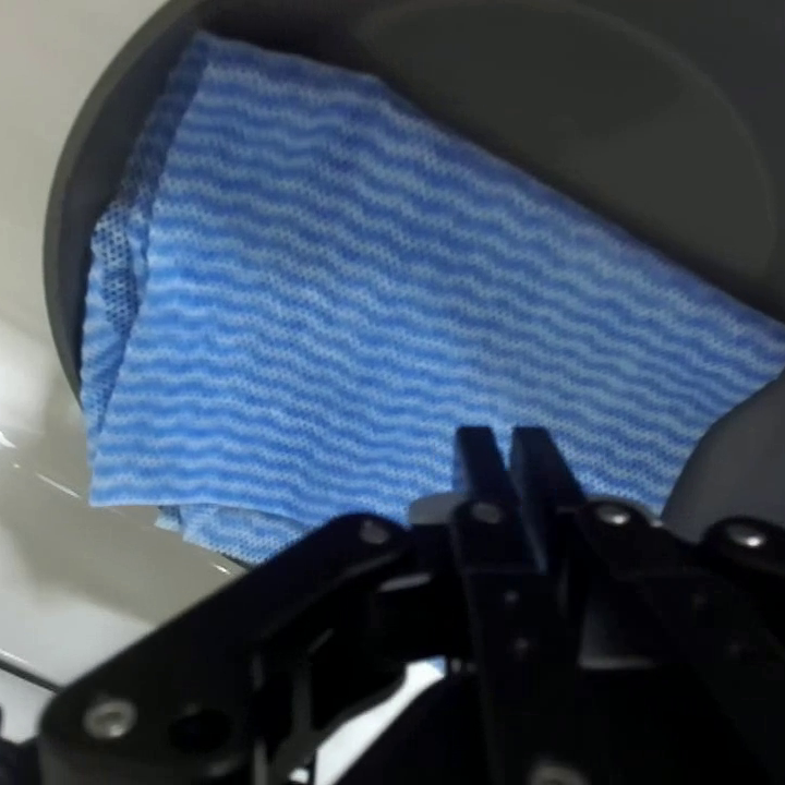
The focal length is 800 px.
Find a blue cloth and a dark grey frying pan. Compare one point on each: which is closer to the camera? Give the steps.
Blue cloth: pixel (360, 296), depth ~ 21.7 cm
Dark grey frying pan: pixel (719, 116), depth ~ 18.5 cm
Compare the depths: 18.5 < 21.7
Answer: dark grey frying pan
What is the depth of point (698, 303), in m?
0.211
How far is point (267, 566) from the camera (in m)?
0.111
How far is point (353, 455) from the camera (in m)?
0.241
